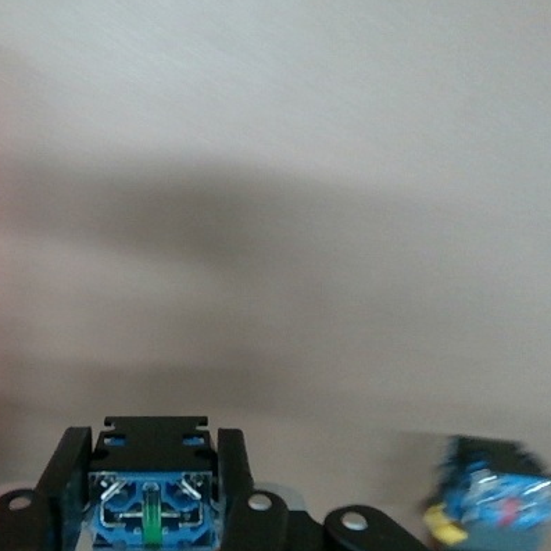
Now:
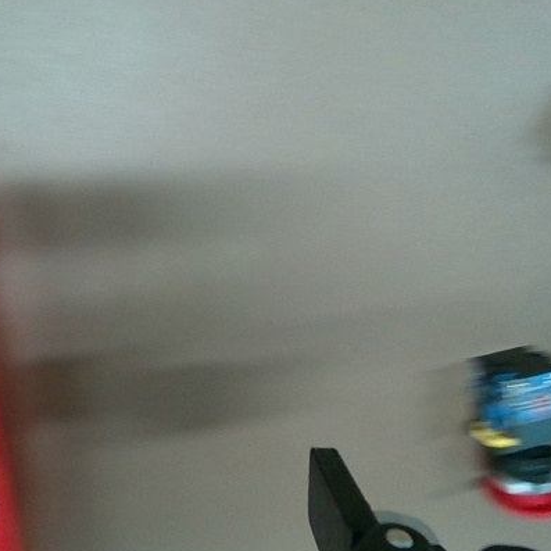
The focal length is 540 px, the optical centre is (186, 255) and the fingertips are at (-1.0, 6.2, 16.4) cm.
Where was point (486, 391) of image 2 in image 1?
[453, 474]
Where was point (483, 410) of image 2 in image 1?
[444, 493]
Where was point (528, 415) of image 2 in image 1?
[487, 515]
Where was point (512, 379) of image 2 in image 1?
[482, 469]
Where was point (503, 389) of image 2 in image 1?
[472, 479]
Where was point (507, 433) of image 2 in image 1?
[459, 524]
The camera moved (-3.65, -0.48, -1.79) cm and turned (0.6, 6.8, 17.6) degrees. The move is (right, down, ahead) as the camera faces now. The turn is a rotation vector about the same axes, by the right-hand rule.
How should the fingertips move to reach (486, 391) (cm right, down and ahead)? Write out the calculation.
Match in image 1: (453, 474)
Lens distortion: small
With the camera's turn undone = (453, 474) rotated by (-0.6, -6.8, -17.6) degrees = (429, 391)
Disparity in x = 429 - 486 = -57 px
Pixels from centre = 429 - 186 = 243 px
Depth = (focal length · move right - pixels from centre · move ahead) / disparity = (540 · (-3.65) - 243 · (-1.79)) / (-57) = (-1971 - (-434.97)) / (-57) = -1536.03 / (-57) = 26.9 cm
Right of the camera ≈ 15.1 cm
Down from the camera ≈ 6.9 cm
Offset = (right, down, depth) - fingertips = (15.1, 6.9, 26.9) - (-1.0, 6.2, 16.4) = (16.1, 0.7, 10.5) cm
Would closing now pinch that exact spot? no
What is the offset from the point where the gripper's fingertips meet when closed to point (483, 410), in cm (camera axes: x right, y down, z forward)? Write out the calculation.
Match in image 1: (444, 493)
Lens distortion: small
With the camera's turn undone = (444, 493) rotated by (-0.6, -6.8, -17.6) degrees = (427, 411)
Disparity in x = 427 - 483 = -56 px
Pixels from centre = 427 - 186 = 241 px
Depth = (focal length · move right - pixels from centre · move ahead) / disparity = (540 · (-3.65) - 241 · (-1.79)) / (-56) = (-1971 - (-431.39)) / (-56) = -1539.61 / (-56) = 27.5 cm
Right of the camera ≈ 15.3 cm
Down from the camera ≈ 7.9 cm
Offset = (right, down, depth) - fingertips = (15.3, 7.9, 27.5) - (-1.0, 6.2, 16.4) = (16.3, 1.7, 11.1) cm
Would closing now pinch that exact spot? no
